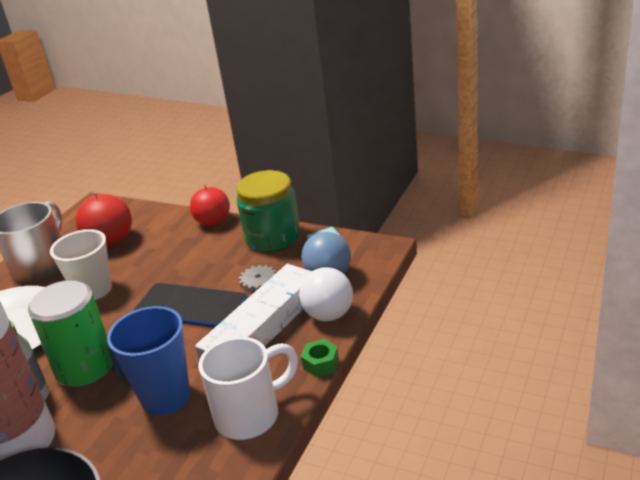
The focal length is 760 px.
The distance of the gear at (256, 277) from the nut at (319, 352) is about 7.5in.
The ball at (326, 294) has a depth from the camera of 36.5in.
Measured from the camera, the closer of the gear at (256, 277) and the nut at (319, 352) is the nut.
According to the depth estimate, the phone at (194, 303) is 40.1in from the camera.
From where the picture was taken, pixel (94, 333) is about 35.3in away.
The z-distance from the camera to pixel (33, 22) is 157.5in.
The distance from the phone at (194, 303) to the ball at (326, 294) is 7.8in.
